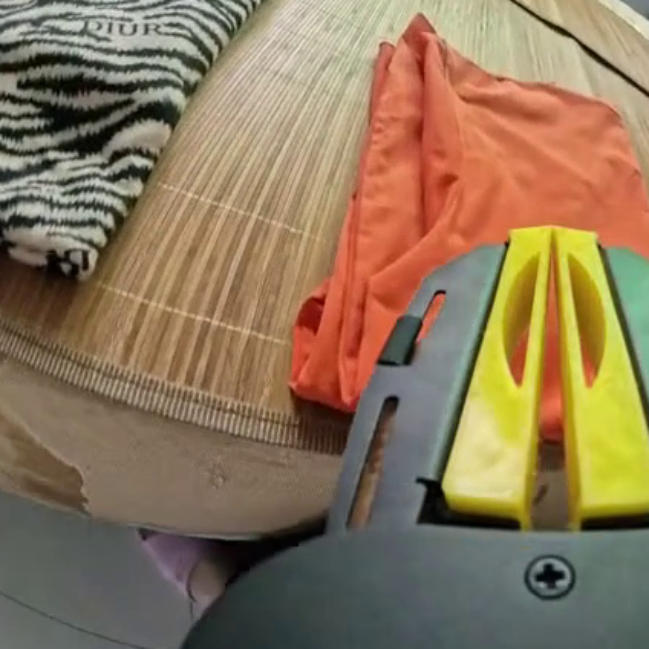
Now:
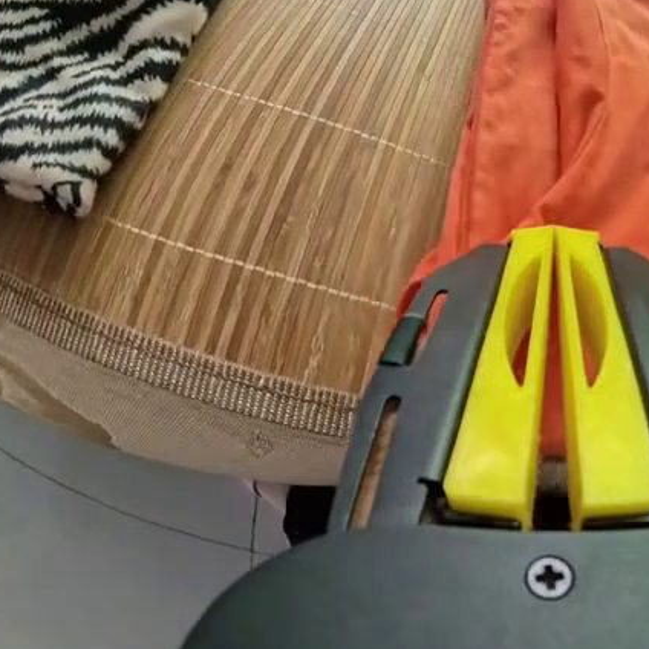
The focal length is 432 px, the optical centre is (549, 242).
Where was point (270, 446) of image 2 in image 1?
[225, 476]
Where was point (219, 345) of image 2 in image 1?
[195, 379]
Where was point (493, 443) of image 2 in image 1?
moved
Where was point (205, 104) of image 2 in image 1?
[172, 203]
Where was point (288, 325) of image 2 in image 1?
[247, 365]
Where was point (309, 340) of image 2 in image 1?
[263, 375]
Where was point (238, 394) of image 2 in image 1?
[211, 415]
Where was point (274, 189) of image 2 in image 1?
[230, 267]
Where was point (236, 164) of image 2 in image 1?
[200, 249]
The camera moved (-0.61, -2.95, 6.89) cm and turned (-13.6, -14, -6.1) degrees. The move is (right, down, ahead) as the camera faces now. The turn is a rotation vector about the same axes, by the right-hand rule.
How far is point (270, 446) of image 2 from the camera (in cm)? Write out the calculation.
Same point in image 1: (225, 476)
Lens distortion: too large to triangulate
Estimated depth ≈ 13.7 cm
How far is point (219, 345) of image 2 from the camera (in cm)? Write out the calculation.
Same point in image 1: (195, 379)
Lens distortion: too large to triangulate
Estimated depth ≈ 12.0 cm
